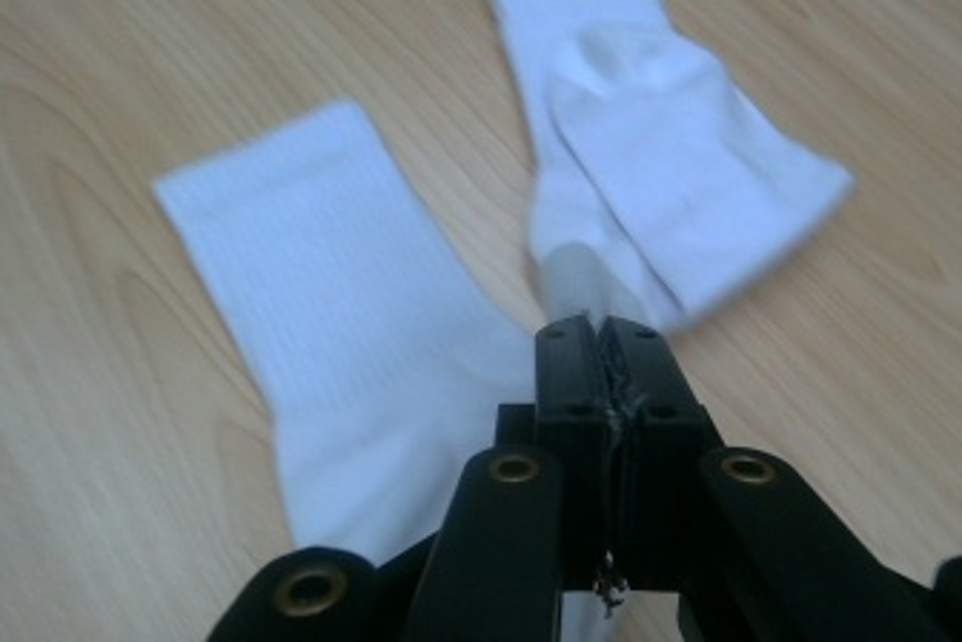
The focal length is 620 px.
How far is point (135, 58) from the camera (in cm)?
22.1
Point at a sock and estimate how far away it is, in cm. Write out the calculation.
Pixel: (387, 356)
Opposite edges: (252, 375), (473, 287)
Apparent size = sqrt((473 - 252)^2 + (375 - 287)^2) = 238 px
Physical size ≈ 7.0 cm
Depth = focal length * physical size / apparent size = 620 * 7.0 / 238 = 18.2 cm
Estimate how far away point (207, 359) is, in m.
0.181
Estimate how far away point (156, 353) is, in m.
0.180
